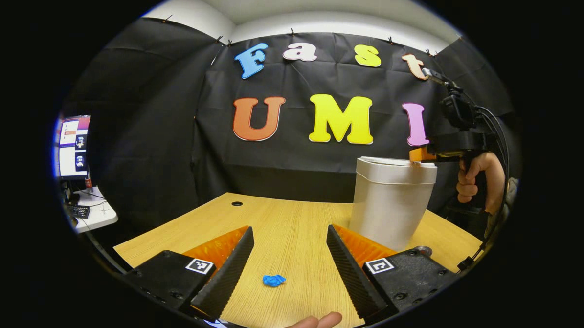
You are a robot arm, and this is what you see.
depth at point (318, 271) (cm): 26.8
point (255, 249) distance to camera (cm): 34.6
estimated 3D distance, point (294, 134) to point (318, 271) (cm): 69.6
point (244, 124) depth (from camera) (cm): 81.9
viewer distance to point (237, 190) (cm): 82.3
